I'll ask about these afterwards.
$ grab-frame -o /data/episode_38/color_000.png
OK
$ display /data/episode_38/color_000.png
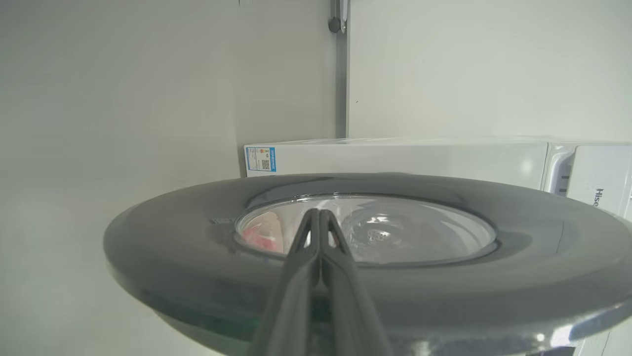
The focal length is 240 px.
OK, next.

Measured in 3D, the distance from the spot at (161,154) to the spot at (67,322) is 12.5 inches.
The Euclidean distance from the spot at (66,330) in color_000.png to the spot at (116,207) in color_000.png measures 8.1 inches.
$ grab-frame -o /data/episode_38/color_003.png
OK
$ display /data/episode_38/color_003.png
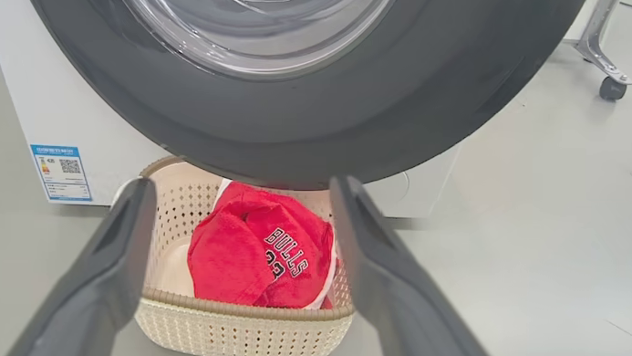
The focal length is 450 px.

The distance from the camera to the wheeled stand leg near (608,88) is 42.2 inches.
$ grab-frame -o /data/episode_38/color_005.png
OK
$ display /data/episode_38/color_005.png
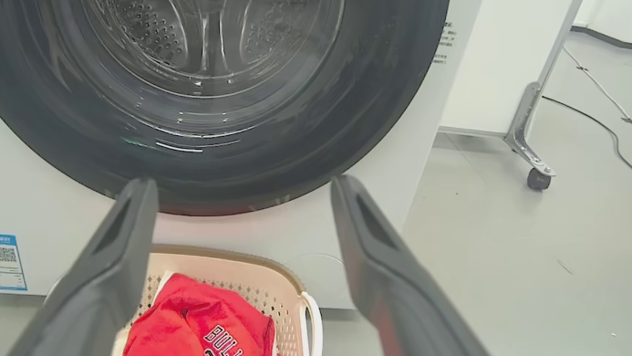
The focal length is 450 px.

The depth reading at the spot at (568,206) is 44.5 inches.
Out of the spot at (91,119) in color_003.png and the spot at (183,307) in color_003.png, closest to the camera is the spot at (183,307) in color_003.png.
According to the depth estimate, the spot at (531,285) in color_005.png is 34.4 inches from the camera.
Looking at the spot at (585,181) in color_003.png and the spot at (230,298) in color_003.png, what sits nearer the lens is the spot at (230,298) in color_003.png.
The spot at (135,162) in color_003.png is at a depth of 20.2 inches.
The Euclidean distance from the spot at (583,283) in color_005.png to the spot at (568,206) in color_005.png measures 10.6 inches.
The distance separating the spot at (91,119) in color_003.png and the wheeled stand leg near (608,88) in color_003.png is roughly 42.7 inches.
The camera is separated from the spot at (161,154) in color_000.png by 18.5 inches.
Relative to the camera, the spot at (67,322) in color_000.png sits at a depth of 14.1 inches.
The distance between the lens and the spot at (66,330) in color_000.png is 14.1 inches.
